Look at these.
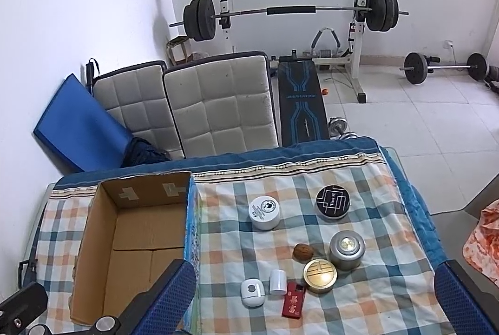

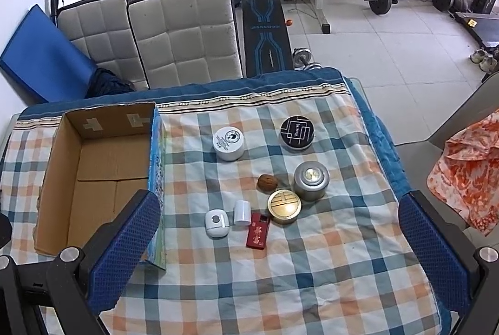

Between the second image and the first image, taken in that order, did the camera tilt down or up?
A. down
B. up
B
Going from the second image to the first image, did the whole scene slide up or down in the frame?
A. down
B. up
A
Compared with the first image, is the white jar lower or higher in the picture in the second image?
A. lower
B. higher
B
